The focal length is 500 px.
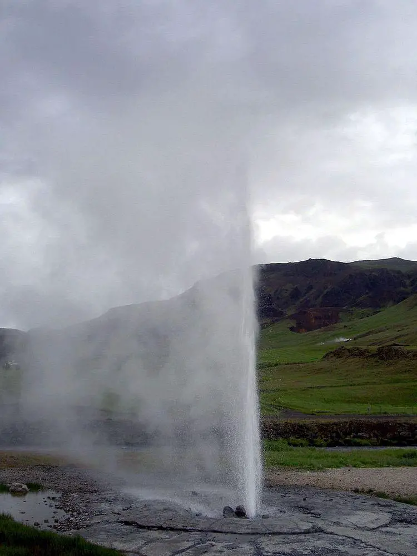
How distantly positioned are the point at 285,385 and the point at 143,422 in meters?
33.8

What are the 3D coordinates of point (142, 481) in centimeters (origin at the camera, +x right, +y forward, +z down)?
(-276, 2075, 844)

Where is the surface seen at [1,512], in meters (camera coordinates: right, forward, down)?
(-6.68, 16.11, 7.56)

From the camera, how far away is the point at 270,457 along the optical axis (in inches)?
1034

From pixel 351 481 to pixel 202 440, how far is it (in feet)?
32.4

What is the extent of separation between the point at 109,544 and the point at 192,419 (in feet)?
62.5

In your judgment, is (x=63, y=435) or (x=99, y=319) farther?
(x=99, y=319)

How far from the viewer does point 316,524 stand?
14133mm

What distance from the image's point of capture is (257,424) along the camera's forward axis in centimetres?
1864

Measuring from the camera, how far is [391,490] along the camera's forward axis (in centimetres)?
1908

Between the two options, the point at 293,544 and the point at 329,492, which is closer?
the point at 293,544

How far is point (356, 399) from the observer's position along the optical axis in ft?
177

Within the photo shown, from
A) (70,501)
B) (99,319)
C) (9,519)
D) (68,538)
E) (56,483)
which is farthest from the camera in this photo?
(99,319)

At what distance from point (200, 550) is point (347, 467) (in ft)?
46.5

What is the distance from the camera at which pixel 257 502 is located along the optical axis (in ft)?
53.8

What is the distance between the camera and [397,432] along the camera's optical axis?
36000mm

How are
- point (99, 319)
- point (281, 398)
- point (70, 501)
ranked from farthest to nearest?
point (281, 398)
point (99, 319)
point (70, 501)

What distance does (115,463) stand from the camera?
2484 cm

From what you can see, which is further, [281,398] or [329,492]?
[281,398]

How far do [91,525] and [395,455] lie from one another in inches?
783

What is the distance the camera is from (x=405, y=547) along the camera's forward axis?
40.0ft

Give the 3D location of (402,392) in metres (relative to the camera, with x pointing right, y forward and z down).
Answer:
(21.97, 56.66, 13.02)

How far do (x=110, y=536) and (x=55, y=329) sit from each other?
32.1 meters
